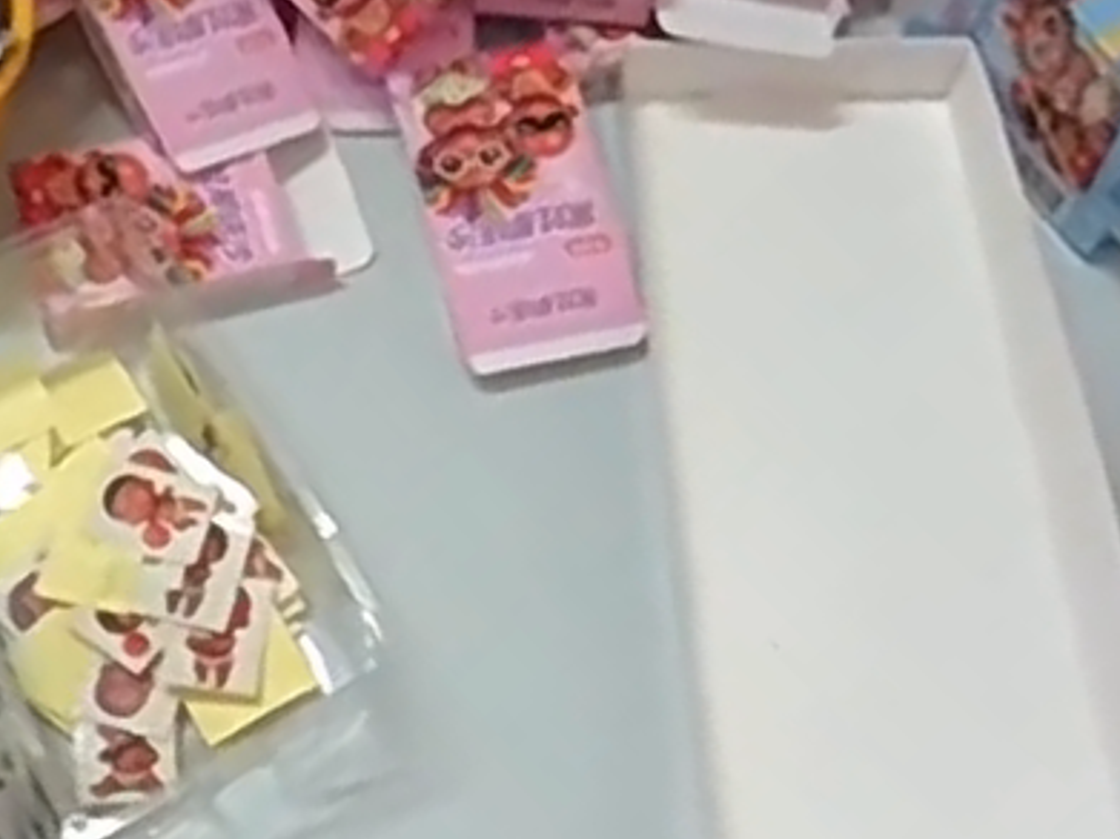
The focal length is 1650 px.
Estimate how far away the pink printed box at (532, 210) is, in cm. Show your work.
Endpoints: (473, 51), (558, 363)
Actual span ~ 11.3 cm
Apparent span = sqrt((558 - 473)**2 + (363 - 51)**2) = 323 px
Depth = focal length * actual span / apparent span = 1650 * 11.3 / 323 = 57.7 cm
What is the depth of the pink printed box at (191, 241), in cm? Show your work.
Endpoints: (28, 258), (353, 184)
Actual span ~ 11.8 cm
Apparent span = sqrt((353 - 28)**2 + (258 - 184)**2) = 333 px
Depth = focal length * actual span / apparent span = 1650 * 11.8 / 333 = 58.5 cm
